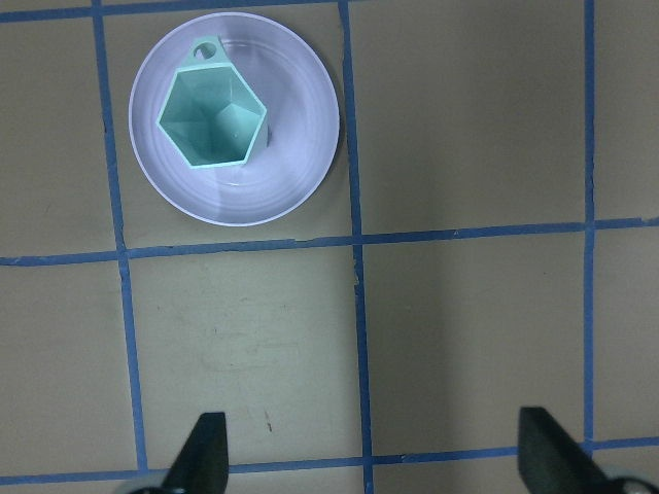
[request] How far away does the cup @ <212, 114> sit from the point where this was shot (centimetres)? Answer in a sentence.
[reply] The distance between the lens and the cup @ <212, 114> is 46.7cm.
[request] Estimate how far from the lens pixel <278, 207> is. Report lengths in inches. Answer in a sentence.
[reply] Pixel <278, 207> lies at roughly 18.5in from the camera.
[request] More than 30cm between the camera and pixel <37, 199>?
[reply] Yes.
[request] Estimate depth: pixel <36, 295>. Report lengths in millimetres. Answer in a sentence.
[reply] The distance from the camera to pixel <36, 295> is 494mm.
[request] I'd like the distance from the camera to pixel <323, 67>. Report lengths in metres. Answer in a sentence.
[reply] Pixel <323, 67> is at a depth of 0.447m.
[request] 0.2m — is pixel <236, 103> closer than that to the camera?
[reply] No.
